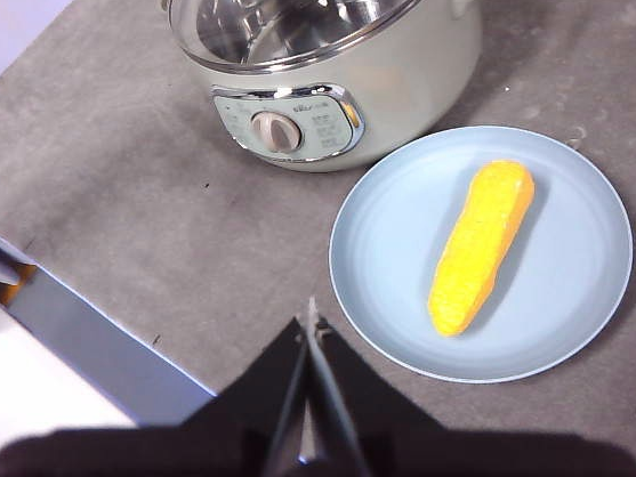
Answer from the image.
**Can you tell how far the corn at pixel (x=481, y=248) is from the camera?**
Approximately 0.342 metres.

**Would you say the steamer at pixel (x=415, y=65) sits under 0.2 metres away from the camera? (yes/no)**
no

